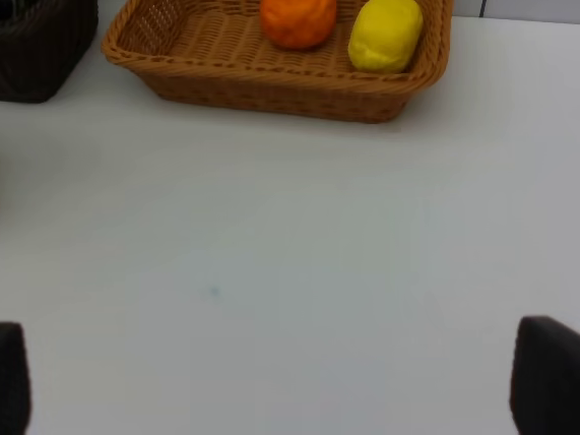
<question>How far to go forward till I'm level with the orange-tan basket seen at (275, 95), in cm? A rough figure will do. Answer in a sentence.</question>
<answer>In the pointing direction, the distance still to close between the jaws and the orange-tan basket seen at (275, 95) is 43cm.</answer>
